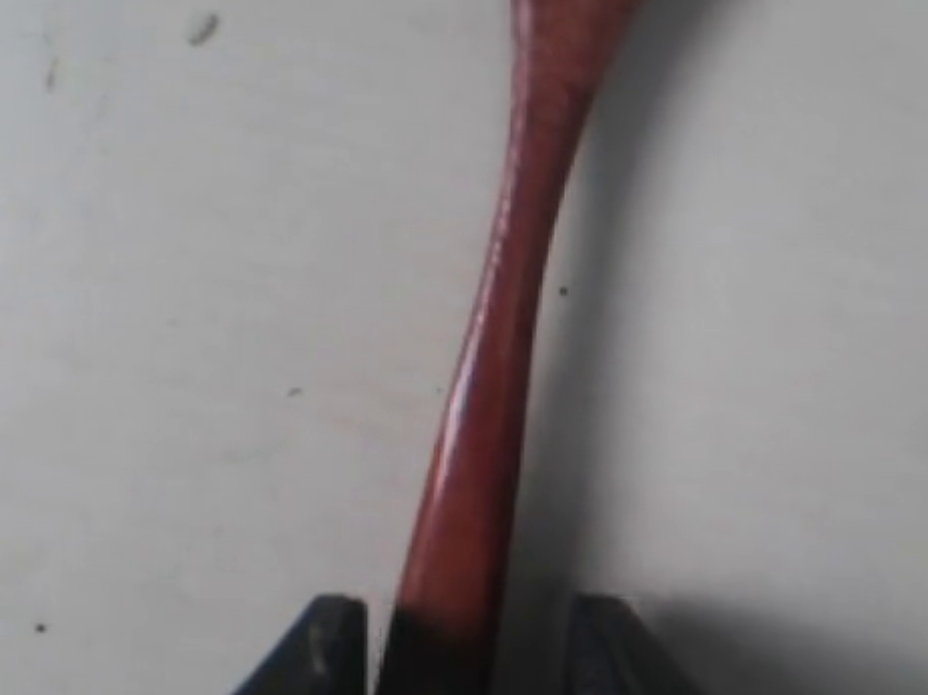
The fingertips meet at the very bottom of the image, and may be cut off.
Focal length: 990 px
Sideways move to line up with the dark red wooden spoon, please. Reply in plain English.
Approximately 1.2 centimeters right.
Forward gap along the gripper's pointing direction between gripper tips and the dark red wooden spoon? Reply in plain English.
About 2.1 centimeters.
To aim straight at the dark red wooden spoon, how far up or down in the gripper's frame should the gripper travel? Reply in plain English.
About 7.4 centimeters up.
